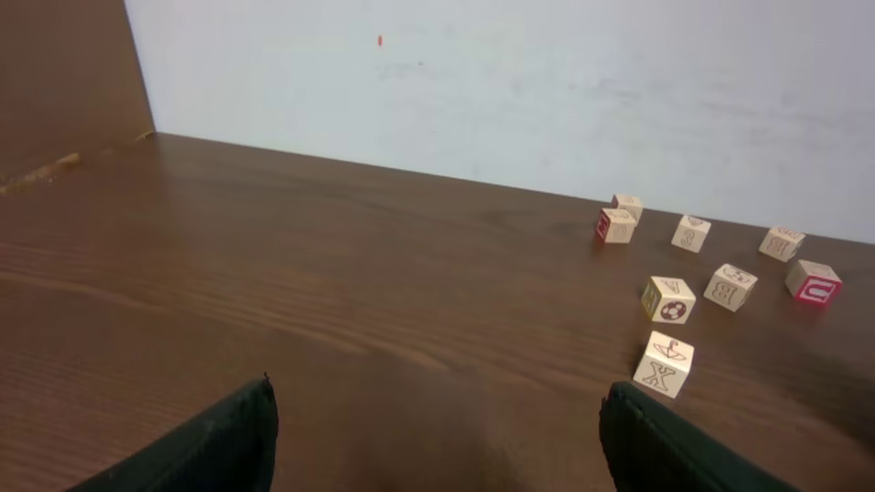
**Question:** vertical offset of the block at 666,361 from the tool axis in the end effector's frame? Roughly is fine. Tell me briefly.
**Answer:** It's 5 inches down in the gripper's frame.

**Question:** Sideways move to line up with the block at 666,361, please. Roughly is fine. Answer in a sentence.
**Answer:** Relative to the jaws, the side-to-side position of the block at 666,361 is 6 inches to the right.

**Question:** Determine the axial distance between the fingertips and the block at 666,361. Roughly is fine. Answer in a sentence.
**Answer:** The block at 666,361 lies ahead of the gripper tips, along the gripper axis, by 7 inches.

